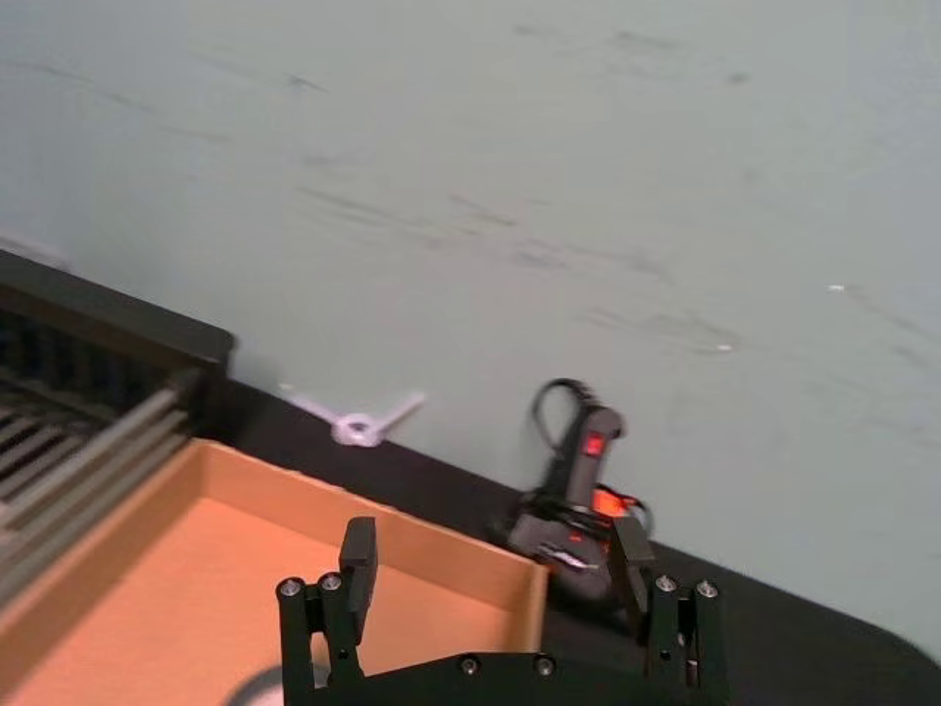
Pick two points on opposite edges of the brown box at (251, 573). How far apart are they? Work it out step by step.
Real size ≈ 22.0 cm
Edge pixels: (43, 573), (544, 573)
Size in the image = 544 - 43 = 501 px
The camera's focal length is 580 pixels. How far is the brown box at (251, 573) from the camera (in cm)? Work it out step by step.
Depth = focal length * real size / size in the image = 580 * 22.0 / 501 = 25.5 cm
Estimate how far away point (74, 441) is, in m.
0.33
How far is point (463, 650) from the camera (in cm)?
29.1
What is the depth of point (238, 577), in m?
0.29
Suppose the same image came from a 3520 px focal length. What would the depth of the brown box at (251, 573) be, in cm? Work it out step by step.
Depth = focal length * real size / size in the image = 3520 * 22.0 / 501 = 154.6 cm
